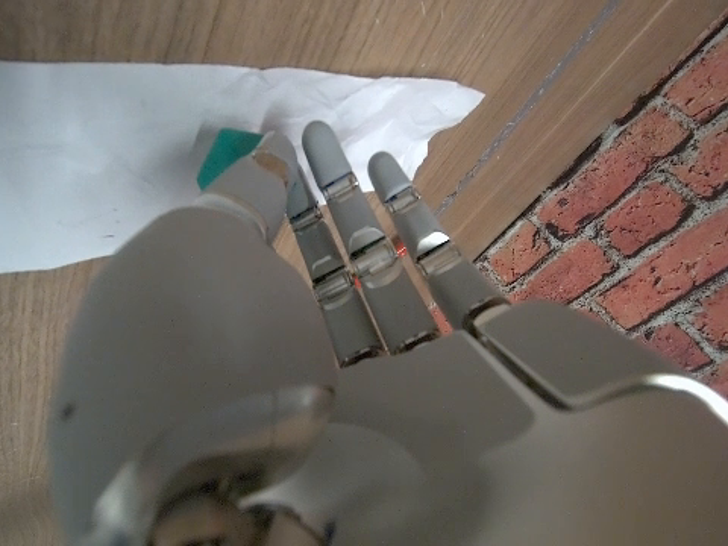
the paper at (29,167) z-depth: 11.1 centimetres
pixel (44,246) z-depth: 13.3 centimetres
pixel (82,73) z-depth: 10.4 centimetres
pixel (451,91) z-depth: 21.5 centimetres
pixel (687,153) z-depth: 46.4 centimetres
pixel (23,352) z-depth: 16.3 centimetres
